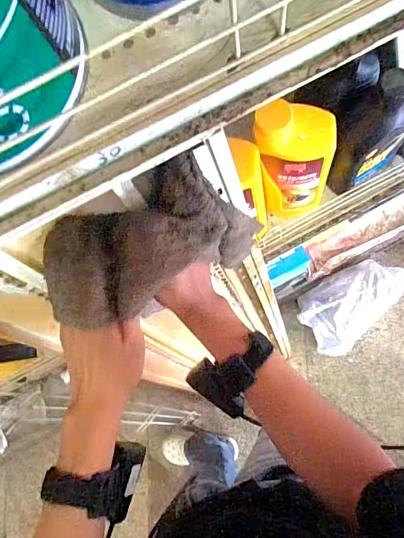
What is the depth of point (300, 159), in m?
0.469
